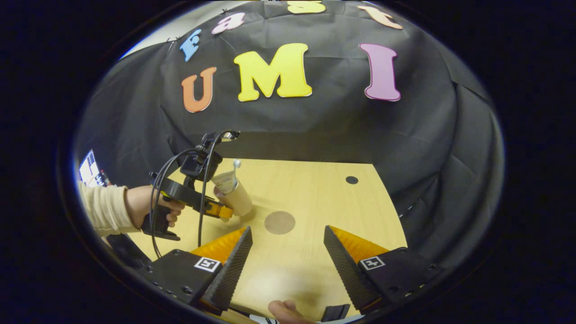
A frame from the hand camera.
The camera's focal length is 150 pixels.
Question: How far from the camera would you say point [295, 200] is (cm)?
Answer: About 45.6 cm from the camera.

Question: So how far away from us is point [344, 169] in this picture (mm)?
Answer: Depth: 594 mm.

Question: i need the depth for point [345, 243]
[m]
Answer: Its depth is about 0.104 m.

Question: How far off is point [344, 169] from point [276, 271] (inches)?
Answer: Straight line: 20.0 in.

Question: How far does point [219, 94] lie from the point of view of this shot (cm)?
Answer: I'd estimate 62.3 cm.

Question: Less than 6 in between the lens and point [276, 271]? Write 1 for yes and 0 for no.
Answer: 0

